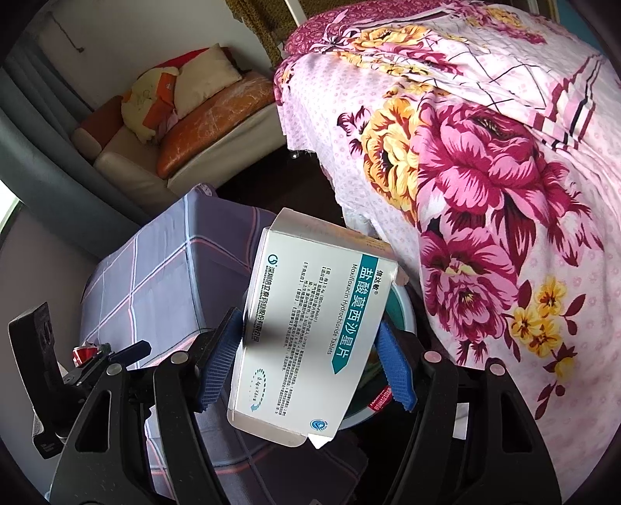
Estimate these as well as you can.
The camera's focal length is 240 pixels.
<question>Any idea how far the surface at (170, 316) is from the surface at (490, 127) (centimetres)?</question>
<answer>roughly 42.5 centimeters</answer>
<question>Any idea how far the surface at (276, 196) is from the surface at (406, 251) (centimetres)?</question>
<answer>roughly 91.0 centimeters</answer>
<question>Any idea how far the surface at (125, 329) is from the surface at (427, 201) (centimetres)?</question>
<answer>roughly 48.4 centimeters</answer>
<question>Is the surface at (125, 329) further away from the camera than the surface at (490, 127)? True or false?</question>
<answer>true</answer>
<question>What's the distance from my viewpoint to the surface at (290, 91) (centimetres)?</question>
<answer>roughly 38.4 centimeters</answer>
